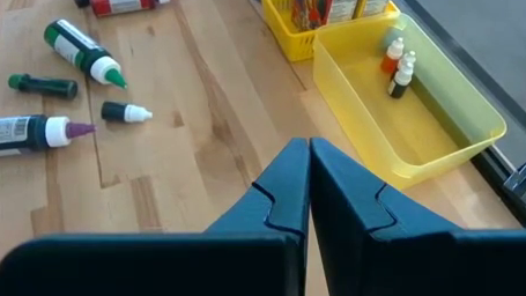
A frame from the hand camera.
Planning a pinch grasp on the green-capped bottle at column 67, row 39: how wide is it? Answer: 1.2 in
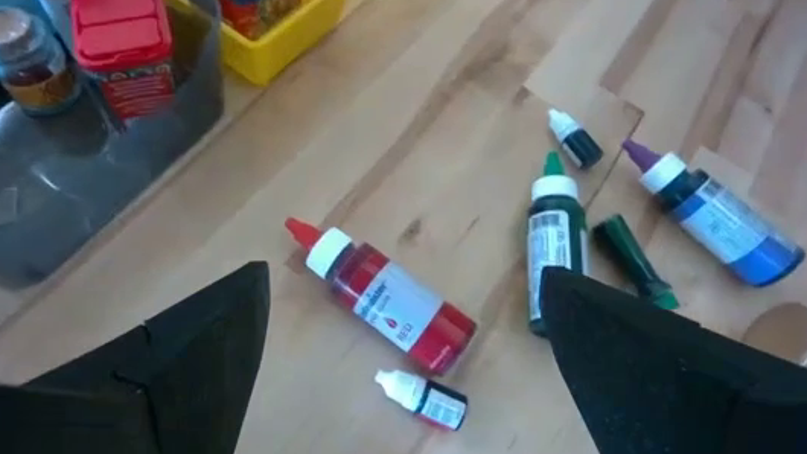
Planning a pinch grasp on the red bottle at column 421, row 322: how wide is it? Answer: 1.3 in
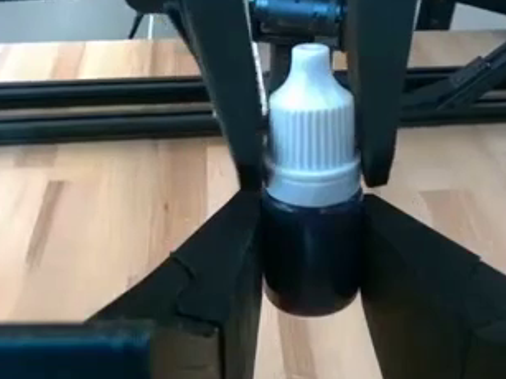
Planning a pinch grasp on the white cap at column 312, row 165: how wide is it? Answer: 0.5 in
